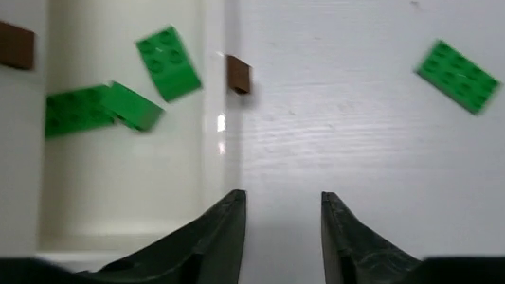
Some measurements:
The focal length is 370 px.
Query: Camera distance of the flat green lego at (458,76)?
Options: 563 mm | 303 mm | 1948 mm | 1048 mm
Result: 303 mm
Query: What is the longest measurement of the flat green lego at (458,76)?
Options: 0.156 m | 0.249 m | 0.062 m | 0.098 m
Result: 0.062 m
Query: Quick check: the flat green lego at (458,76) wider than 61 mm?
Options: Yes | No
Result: No
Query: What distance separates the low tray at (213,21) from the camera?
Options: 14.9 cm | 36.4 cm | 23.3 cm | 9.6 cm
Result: 23.3 cm
